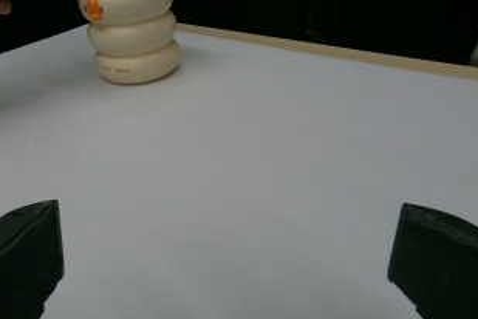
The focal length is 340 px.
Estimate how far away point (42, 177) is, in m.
0.270
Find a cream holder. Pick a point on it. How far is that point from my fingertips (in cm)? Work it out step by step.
Where the fingertips would meet: pixel (218, 205), depth ≈ 11.2 cm
Cream holder: pixel (130, 30), depth ≈ 34.7 cm
Forward = object depth − fingertip depth = 34.7 − 11.2 = 23.5 cm
Right of the fingertips ≈ -7.2 cm
Down from the fingertips ≈ -16.7 cm
Distance = √(forward² + right² + down²) = √(23.5² + (-7.2)² + (-16.7)²) = 29.7 cm
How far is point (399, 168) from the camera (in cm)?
23.4
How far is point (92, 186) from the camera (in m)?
0.254
